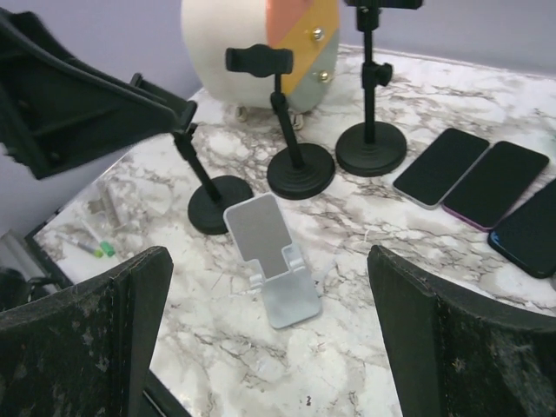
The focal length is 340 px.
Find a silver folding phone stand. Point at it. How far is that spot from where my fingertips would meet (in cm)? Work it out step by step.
Where the fingertips would meet: pixel (267, 255), depth ≈ 14.9 cm
Silver folding phone stand: pixel (255, 221), depth ≈ 38.8 cm
Ahead = object depth - fingertip depth = 38.8 - 14.9 = 23.9 cm
Right of the fingertips ≈ -2.2 cm
Down from the fingertips ≈ -0.7 cm
Straight-line distance = sqrt(ahead^2 + right^2 + down^2) = sqrt(23.9^2 + (-2.2)^2 + (-0.7)^2) = 24.0 cm
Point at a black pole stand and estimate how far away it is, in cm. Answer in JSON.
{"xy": [371, 148], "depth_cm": 52.5}
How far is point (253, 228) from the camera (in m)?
0.388
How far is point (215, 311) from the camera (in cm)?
45.1
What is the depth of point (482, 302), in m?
0.083
